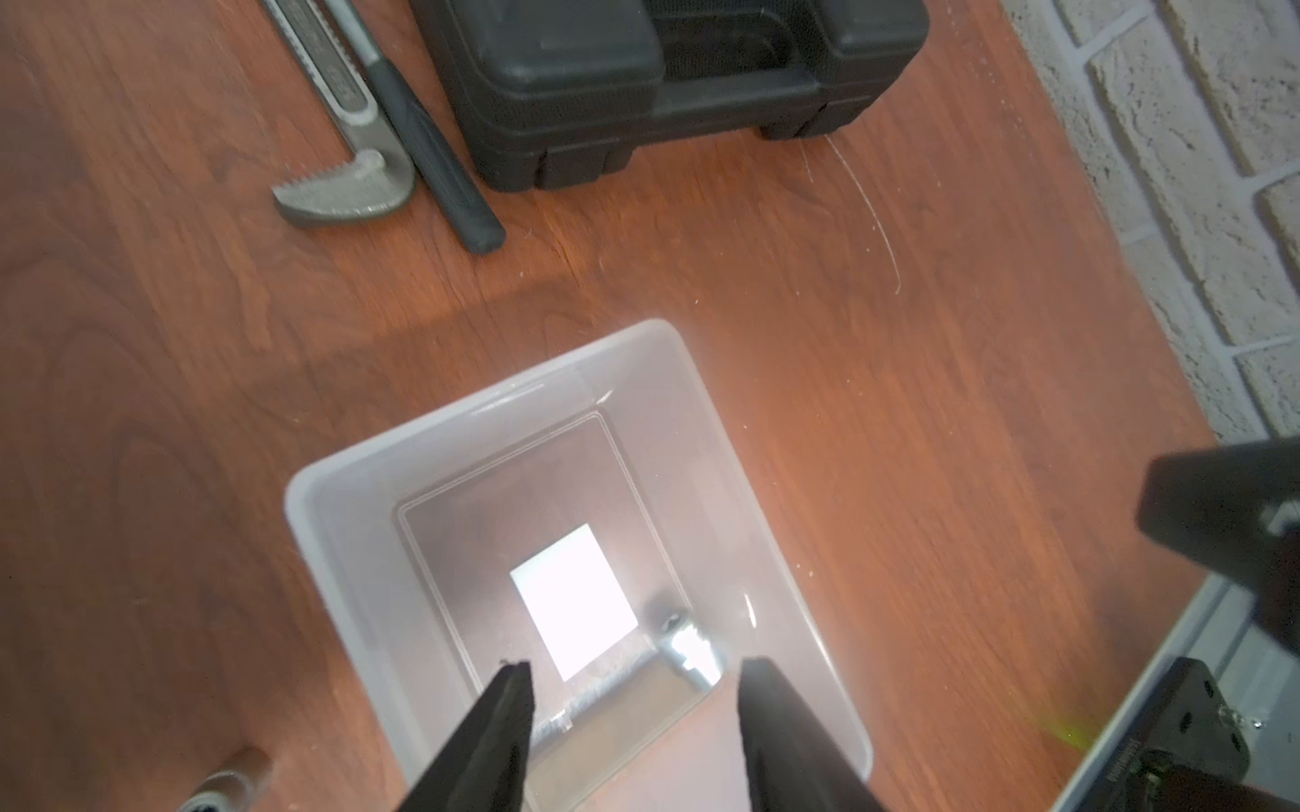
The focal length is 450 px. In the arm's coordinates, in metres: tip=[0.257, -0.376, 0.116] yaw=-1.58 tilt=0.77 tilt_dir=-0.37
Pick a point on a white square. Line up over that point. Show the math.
White square: pixel (571, 598)
Where the gripper would land: (565, 605)
Gap right in the picture ≈ 0.003 m
Gap up in the picture ≈ 0.002 m
Picture right, in the arm's axes = (cos(yaw), sin(yaw)) = (cos(-1.58), sin(-1.58)) = (-0.009, -1.000)
Picture up, in the arm's axes = (-sin(yaw), cos(yaw)) = (1.000, -0.009)
Move = gap right × picture right + gap up × picture up = 0.003 × (-0.009, -1.000) + 0.002 × (1.000, -0.009) = (0.002, -0.003) m
Goal = tip + move = (0.257, -0.376) + (0.002, -0.003) = (0.259, -0.379) m
Distance to move = √(0.002² + (-0.003)²) = 0.004 m
Lined up before moving (within 0.02 m)? 0.004 < 0.02, so yes
